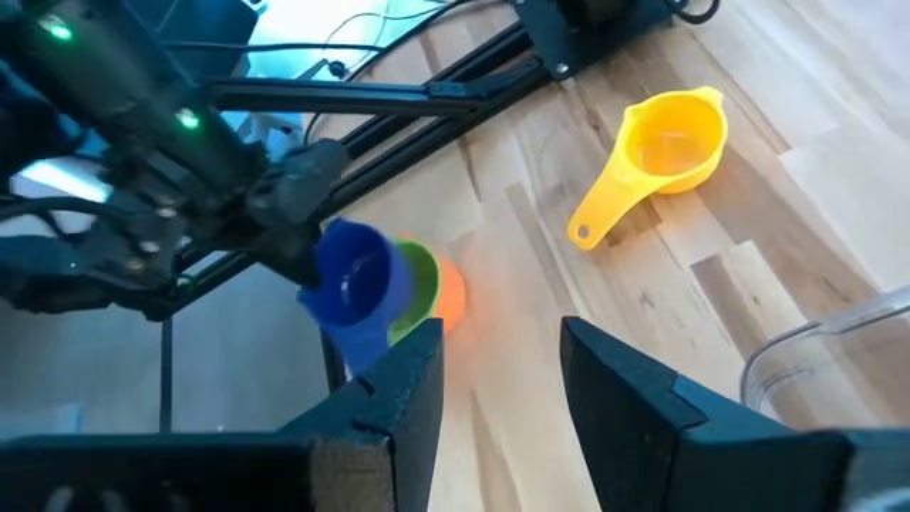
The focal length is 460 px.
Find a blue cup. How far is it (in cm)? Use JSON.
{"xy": [359, 300], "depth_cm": 35.6}
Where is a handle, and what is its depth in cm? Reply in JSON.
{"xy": [623, 185], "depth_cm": 33.2}
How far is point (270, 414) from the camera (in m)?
1.541
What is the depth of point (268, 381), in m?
1.594
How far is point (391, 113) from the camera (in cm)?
42.1
